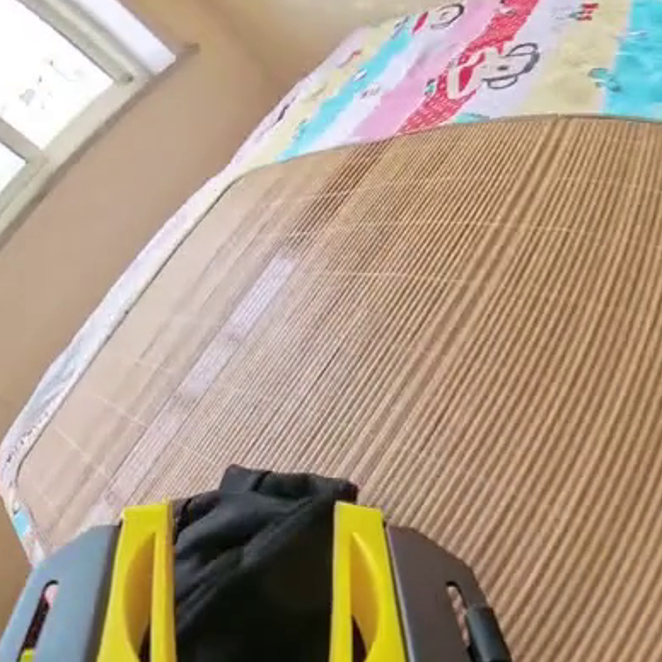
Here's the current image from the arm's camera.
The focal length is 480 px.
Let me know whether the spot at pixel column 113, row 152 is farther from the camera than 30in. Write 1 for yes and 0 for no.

1

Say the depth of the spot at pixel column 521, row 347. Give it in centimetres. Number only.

40

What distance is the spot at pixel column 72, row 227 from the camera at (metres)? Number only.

1.41

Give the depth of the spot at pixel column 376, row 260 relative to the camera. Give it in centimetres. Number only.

58

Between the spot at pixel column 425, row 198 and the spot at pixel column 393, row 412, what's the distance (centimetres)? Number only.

31

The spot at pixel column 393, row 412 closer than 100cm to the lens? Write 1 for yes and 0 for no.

1

